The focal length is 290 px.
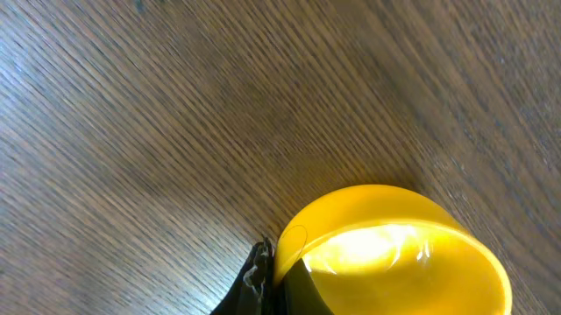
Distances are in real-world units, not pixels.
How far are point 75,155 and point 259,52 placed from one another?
6.6cm

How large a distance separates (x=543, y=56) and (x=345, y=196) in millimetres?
90

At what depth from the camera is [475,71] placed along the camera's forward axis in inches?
3.96

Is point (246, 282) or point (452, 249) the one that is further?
point (452, 249)

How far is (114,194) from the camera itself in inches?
3.65

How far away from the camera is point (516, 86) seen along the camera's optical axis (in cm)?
10.4

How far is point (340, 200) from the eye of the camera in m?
0.091

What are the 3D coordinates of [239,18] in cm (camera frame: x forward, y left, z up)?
(8.6, 1.3, 4.2)

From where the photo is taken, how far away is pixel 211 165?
0.095 m

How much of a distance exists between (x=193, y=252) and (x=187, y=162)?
0.033 metres

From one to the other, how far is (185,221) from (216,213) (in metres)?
0.011

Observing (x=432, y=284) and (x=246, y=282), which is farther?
(x=432, y=284)

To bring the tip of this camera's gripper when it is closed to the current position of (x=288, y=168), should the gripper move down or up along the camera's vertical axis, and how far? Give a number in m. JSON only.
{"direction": "up", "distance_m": 0.030}

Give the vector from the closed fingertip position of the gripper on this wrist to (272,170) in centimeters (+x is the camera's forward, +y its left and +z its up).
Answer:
(0.2, 0.2, 3.0)

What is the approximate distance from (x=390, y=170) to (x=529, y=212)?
0.067m

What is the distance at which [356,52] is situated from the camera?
0.093 meters

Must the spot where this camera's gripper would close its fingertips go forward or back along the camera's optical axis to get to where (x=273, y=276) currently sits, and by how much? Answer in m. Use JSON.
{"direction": "back", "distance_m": 0.023}

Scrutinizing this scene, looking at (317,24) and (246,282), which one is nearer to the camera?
(246,282)

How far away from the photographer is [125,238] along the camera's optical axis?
0.096m

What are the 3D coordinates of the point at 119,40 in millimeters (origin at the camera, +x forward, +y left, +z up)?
(83, 48, 35)

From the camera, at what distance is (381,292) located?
0.346 feet

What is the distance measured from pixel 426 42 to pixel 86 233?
131 millimetres

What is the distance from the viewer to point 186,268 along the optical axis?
102mm

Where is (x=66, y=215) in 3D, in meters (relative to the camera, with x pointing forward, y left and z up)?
(0.092, 0.070, -0.019)

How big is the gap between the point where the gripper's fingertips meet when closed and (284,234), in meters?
0.008
